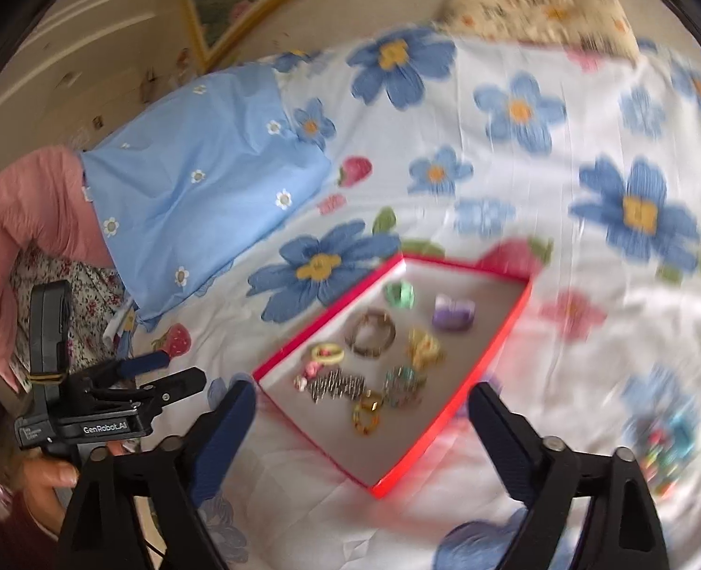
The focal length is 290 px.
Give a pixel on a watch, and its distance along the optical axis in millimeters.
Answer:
[370, 334], 353 millimeters

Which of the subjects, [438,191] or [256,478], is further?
[438,191]

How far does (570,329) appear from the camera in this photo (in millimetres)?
243

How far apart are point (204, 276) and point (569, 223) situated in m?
0.739

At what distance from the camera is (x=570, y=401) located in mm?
183

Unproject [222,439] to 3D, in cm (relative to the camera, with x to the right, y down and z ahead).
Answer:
(-4.1, 4.8, 7.6)

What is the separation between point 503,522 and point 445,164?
610 millimetres

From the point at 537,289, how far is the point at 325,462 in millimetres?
308

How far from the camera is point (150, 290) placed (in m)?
0.603

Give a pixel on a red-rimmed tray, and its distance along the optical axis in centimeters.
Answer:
(466, 357), 27.0 centimeters

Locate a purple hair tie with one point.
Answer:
(454, 313)

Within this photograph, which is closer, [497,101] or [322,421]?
[322,421]

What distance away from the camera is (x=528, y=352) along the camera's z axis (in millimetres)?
245

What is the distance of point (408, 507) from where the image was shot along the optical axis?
0.161 meters

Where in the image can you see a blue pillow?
(203, 188)

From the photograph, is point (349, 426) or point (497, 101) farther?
point (497, 101)

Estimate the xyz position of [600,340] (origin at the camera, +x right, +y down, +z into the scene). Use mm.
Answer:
(257, 52, 213)

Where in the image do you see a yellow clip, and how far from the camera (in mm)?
(424, 348), 269 mm

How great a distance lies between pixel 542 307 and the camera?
0.284m

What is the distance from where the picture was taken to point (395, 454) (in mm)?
208

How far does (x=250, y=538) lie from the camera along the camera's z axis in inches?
6.33

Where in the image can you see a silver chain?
(337, 386)

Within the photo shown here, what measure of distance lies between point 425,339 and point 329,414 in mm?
121
